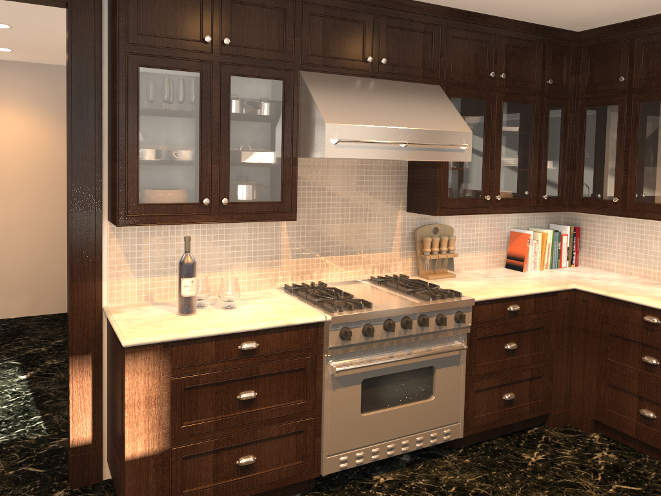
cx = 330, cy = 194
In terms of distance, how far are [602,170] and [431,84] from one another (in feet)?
4.54

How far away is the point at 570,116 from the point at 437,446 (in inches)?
93.2

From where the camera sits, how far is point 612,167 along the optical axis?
3754mm

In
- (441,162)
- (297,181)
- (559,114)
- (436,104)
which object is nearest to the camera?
(297,181)

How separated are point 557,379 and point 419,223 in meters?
1.30

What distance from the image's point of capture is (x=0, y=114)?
222 inches

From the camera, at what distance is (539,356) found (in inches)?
139

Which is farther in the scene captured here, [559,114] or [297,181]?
[559,114]

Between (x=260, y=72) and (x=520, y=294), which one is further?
(x=520, y=294)

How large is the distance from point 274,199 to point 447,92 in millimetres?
1284

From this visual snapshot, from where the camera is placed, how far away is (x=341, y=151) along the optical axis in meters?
2.78

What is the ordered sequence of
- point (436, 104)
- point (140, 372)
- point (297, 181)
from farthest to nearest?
1. point (436, 104)
2. point (297, 181)
3. point (140, 372)

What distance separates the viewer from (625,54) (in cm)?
367

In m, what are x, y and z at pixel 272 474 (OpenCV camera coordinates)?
(-0.28, 1.33, 2.70)

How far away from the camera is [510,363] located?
11.2 ft

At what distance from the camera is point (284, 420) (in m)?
2.72

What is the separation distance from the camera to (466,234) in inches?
157

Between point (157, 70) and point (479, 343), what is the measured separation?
7.55ft

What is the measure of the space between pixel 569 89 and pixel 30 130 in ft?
16.5

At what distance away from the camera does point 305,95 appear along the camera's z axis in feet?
9.58

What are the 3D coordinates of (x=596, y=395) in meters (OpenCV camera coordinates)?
(1.64, 1.24, 3.52)

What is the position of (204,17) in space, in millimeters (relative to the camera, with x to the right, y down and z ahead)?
(-603, -846, 2725)

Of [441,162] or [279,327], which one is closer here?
[279,327]
